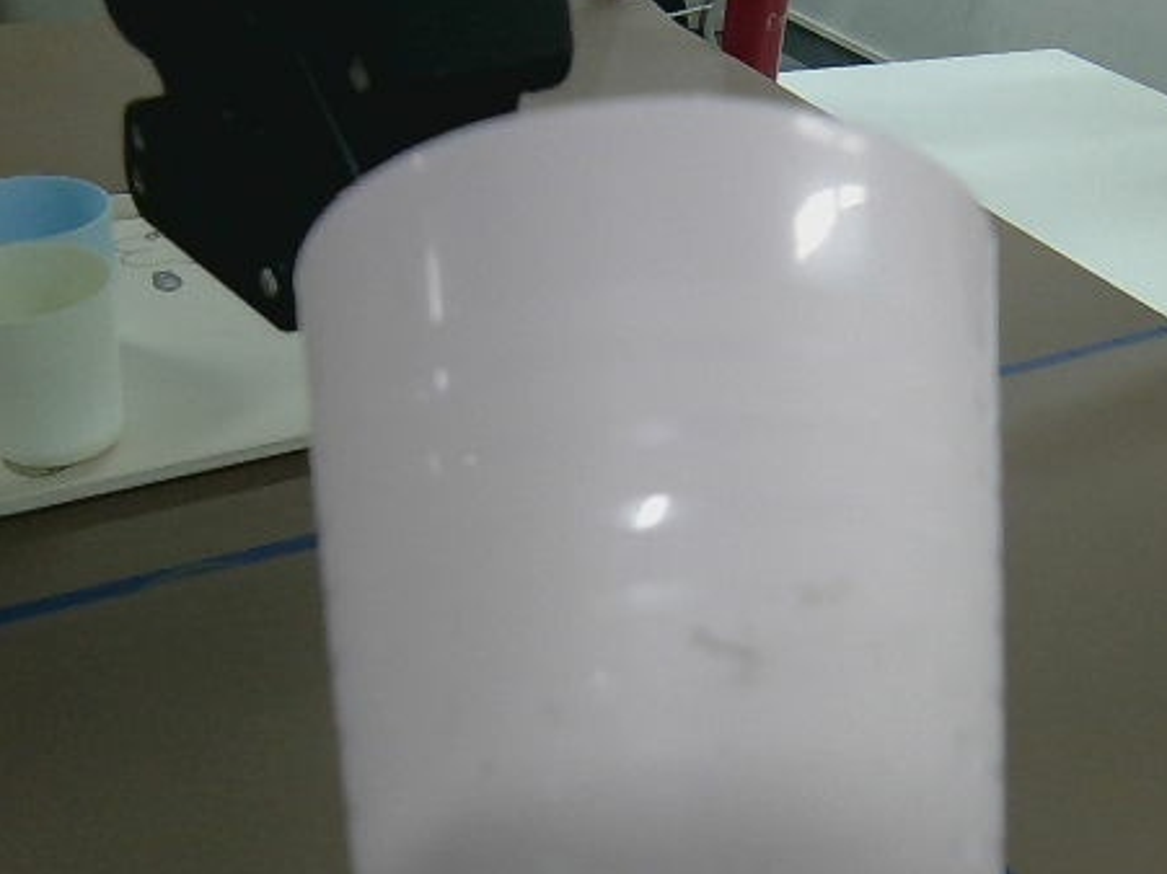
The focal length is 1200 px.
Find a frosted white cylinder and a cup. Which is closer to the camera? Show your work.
Frosted white cylinder: at (653, 352), depth ~ 11.1 cm
Cup: at (21, 314), depth ~ 54.4 cm
Comparison: 11.1 < 54.4
Closer: frosted white cylinder
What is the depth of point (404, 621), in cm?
12.0
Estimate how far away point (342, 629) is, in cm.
13.0
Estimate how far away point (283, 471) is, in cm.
57.0
